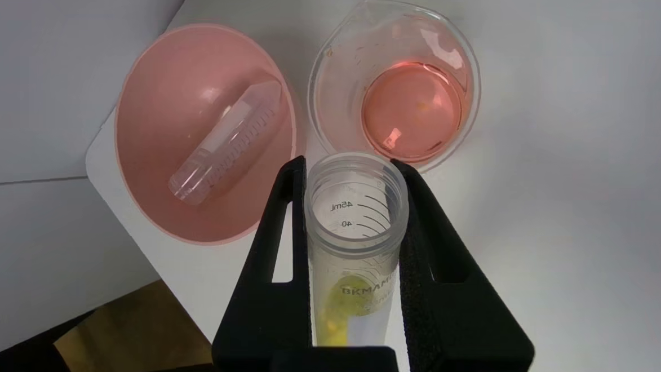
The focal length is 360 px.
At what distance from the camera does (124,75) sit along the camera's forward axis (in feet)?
1.11

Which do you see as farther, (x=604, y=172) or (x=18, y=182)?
(x=18, y=182)

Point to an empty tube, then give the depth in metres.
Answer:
(227, 141), 0.280 metres

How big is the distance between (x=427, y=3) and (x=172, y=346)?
1.60 meters

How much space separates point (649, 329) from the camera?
23.8 cm

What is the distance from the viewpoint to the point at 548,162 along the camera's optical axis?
0.25 metres

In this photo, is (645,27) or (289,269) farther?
(289,269)

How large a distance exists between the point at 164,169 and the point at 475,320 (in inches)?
10.90

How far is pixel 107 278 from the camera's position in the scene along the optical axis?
67.1 centimetres

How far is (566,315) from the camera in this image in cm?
25.3

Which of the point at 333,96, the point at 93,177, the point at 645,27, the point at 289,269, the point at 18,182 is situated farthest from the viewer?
the point at 93,177

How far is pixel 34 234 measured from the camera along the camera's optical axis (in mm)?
417

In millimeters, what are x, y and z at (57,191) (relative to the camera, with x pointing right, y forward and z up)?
(-308, 394, -7)

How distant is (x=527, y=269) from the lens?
257 mm

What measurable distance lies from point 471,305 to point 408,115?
0.21m

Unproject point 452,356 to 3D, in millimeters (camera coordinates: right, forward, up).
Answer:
(21, 64, -30)

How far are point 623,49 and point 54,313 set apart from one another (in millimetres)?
827

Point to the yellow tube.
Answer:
(354, 238)

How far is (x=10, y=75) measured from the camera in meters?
0.26
